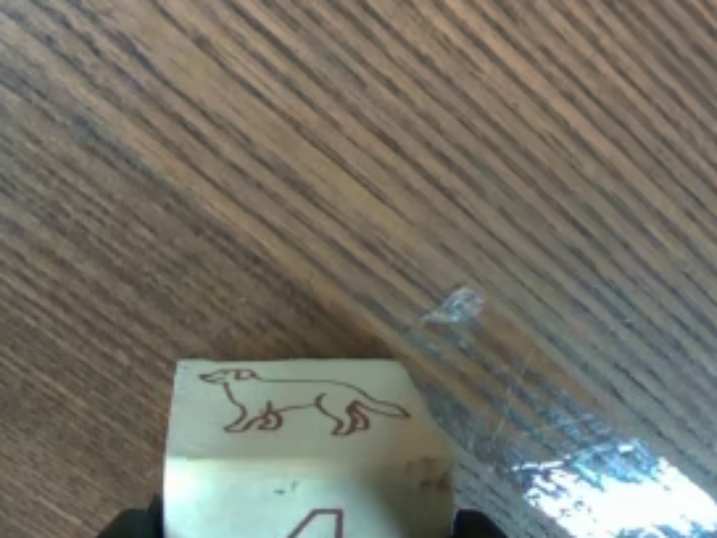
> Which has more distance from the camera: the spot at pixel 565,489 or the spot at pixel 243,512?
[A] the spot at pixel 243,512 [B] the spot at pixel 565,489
[B] the spot at pixel 565,489
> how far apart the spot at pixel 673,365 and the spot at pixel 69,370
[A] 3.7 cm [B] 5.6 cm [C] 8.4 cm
[C] 8.4 cm
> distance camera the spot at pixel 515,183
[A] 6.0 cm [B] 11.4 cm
[B] 11.4 cm
